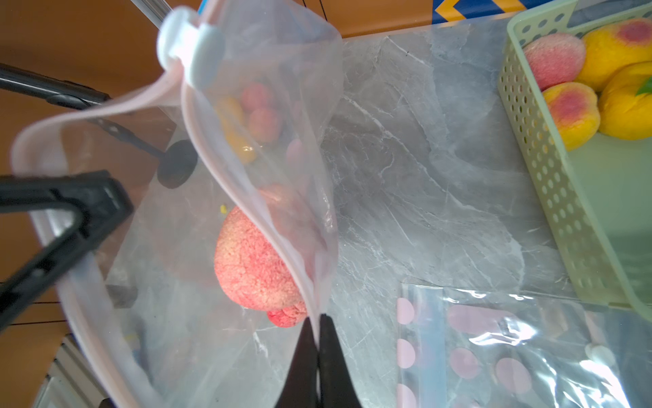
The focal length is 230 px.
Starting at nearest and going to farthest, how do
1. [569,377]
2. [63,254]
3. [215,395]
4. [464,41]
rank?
[63,254] → [569,377] → [215,395] → [464,41]

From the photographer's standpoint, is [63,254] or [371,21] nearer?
[63,254]

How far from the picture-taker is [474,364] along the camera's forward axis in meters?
0.240

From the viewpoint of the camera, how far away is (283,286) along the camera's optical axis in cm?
14.0

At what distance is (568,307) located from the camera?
22.7 cm

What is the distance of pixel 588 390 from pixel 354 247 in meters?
0.247

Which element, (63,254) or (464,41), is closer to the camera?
(63,254)

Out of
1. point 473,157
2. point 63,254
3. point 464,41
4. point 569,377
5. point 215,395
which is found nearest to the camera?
point 63,254

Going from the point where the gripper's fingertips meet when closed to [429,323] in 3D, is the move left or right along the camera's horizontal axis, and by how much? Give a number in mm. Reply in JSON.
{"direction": "right", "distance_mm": 127}

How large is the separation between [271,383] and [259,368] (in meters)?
0.025

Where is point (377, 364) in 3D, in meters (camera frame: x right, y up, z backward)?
(0.070, -0.184, -0.272)

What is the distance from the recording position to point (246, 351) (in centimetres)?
33.9

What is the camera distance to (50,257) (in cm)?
7.7

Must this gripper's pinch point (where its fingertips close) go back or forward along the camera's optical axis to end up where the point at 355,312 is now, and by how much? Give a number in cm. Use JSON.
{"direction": "forward", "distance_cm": 20.5}

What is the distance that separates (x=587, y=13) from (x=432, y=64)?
16.5 centimetres

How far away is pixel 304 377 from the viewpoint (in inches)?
2.53

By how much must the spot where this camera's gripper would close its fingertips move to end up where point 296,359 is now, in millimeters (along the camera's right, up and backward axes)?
(-7, 4, 24)

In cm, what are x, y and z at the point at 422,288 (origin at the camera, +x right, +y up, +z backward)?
(12.7, -10.2, -27.9)

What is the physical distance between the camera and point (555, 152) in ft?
0.703

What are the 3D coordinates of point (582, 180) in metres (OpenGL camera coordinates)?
(0.290, 0.019, -0.251)

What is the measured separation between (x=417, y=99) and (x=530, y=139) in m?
0.159

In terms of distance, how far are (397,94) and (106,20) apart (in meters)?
0.632

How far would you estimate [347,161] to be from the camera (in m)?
0.374

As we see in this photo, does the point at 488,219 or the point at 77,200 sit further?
the point at 488,219

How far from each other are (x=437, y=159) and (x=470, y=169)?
0.042 metres

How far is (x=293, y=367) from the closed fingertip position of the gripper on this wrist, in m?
0.028

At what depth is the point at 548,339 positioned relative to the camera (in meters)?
0.225
